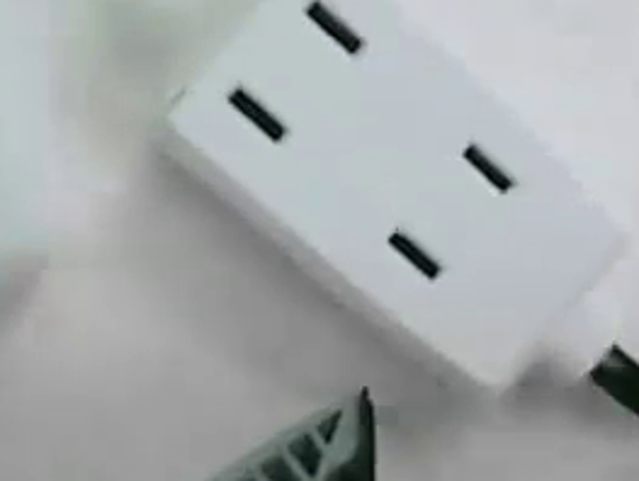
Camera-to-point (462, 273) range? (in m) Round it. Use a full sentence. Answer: From the look of it, point (462, 273) is 0.12 m from the camera.
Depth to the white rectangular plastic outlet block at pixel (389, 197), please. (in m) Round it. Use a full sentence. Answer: The distance from the camera to the white rectangular plastic outlet block at pixel (389, 197) is 0.12 m.
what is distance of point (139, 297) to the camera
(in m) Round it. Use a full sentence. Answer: Point (139, 297) has a depth from the camera of 0.14 m.
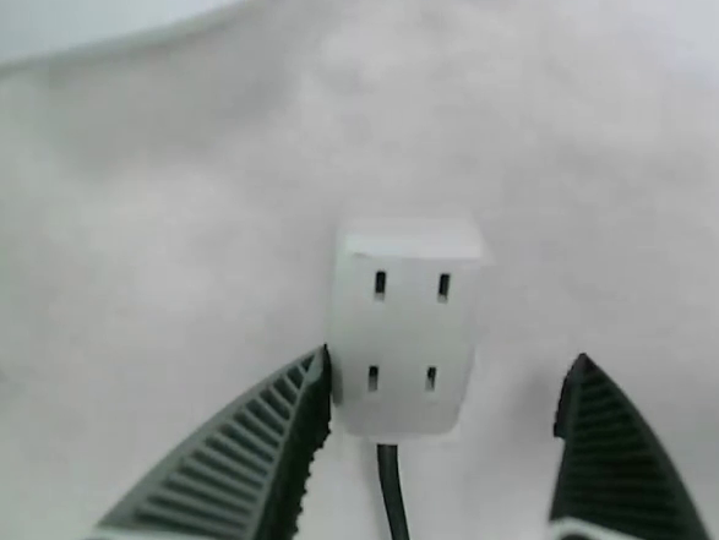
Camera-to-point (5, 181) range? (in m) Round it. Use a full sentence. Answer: From the look of it, point (5, 181) is 0.12 m from the camera.
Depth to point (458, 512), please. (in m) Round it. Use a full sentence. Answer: The distance from the camera to point (458, 512) is 0.16 m.
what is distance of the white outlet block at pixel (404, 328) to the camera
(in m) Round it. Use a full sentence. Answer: The white outlet block at pixel (404, 328) has a depth from the camera of 0.11 m.
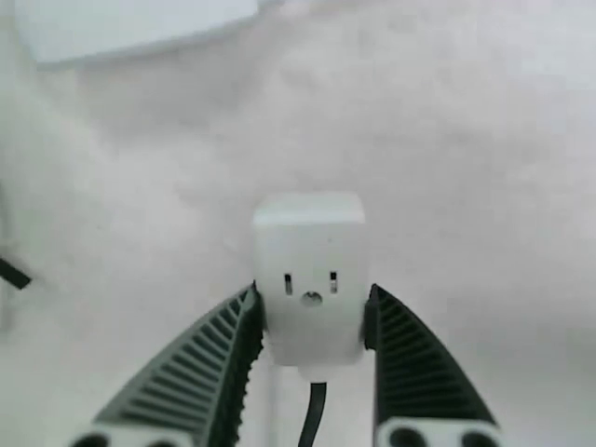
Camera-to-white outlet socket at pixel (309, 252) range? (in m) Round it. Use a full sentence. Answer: From the look of it, the white outlet socket at pixel (309, 252) is 0.11 m from the camera.
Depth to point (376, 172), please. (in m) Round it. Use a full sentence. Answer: The distance from the camera to point (376, 172) is 0.13 m.
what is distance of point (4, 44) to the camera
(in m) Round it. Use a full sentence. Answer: Point (4, 44) has a depth from the camera of 0.12 m.
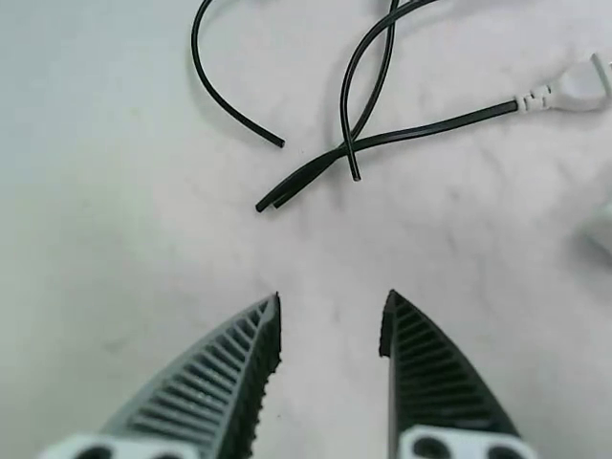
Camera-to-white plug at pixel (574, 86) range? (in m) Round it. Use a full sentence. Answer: From the look of it, the white plug at pixel (574, 86) is 0.18 m from the camera.
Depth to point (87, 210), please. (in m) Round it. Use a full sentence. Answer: The distance from the camera to point (87, 210) is 0.23 m.
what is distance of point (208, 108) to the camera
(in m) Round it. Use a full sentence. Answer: Point (208, 108) has a depth from the camera of 0.23 m.
